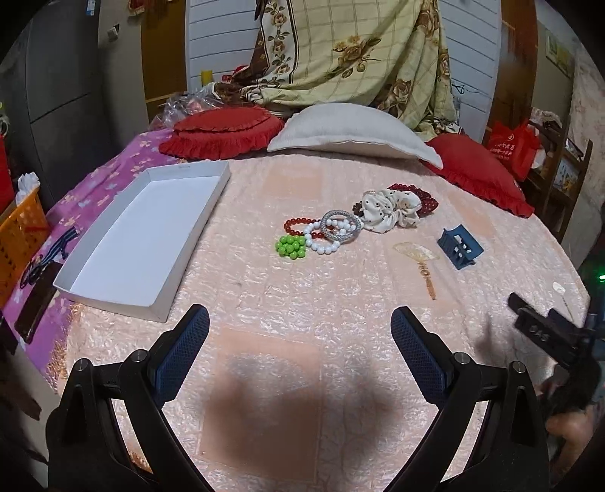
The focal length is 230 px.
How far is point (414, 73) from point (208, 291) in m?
1.149

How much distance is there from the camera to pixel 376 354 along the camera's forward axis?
0.201 meters

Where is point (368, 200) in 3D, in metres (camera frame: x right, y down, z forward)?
(0.102, -0.070, 0.327)

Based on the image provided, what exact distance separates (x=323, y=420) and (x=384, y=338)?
0.103 meters

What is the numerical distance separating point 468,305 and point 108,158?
194.3 centimetres

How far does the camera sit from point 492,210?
16.80 inches

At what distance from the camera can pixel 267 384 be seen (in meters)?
0.178

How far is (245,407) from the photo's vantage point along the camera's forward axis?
0.523ft

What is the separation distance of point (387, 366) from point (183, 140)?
0.658 metres

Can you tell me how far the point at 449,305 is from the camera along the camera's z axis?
240 millimetres

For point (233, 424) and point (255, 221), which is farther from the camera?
point (255, 221)

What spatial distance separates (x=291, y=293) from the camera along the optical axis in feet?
0.823

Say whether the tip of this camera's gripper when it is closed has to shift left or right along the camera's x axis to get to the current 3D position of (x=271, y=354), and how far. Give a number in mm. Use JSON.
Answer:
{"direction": "left", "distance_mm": 25}

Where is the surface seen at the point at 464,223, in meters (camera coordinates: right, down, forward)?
(0.327, -0.048, 0.373)

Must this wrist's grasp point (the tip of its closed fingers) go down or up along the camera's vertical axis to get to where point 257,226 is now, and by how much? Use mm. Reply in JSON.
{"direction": "up", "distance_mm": 66}

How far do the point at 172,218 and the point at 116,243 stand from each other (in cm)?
10.7

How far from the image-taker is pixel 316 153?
1.787 feet

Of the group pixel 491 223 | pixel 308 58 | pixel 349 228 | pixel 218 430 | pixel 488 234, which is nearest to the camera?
pixel 218 430

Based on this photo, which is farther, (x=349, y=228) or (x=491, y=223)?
(x=491, y=223)

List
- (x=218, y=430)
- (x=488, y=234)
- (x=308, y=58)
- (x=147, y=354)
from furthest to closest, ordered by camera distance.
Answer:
1. (x=308, y=58)
2. (x=488, y=234)
3. (x=218, y=430)
4. (x=147, y=354)

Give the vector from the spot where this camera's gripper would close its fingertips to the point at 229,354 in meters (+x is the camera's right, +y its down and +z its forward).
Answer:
(-0.065, 0.065, 0.065)

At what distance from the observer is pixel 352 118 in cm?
50.1

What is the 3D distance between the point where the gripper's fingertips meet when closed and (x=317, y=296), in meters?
0.122

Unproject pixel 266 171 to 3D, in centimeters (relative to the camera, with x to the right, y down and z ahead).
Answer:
(-6.8, -15.8, 46.2)

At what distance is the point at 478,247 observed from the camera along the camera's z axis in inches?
11.06

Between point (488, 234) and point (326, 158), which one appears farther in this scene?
point (326, 158)

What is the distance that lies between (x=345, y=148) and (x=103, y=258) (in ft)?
1.774
